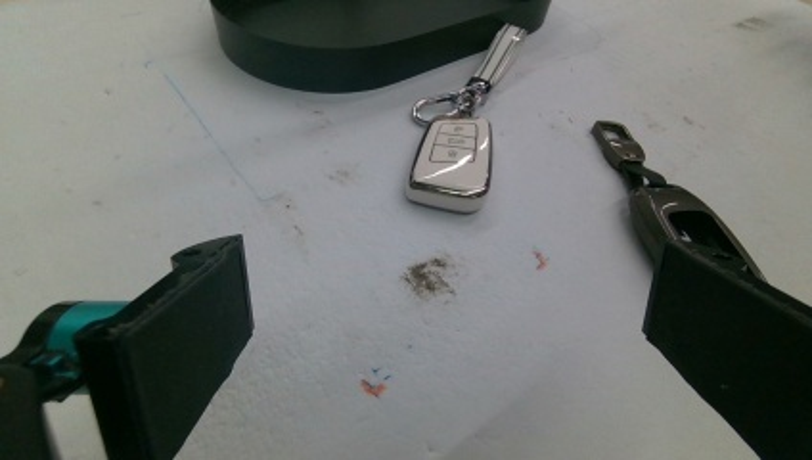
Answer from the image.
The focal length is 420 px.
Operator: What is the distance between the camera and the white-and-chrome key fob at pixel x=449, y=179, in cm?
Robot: Seen from the camera, the white-and-chrome key fob at pixel x=449, y=179 lies at a depth of 20.2 centimetres.
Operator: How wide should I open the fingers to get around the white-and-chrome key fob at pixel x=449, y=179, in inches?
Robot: Measured across, the white-and-chrome key fob at pixel x=449, y=179 comes to 1.4 inches.
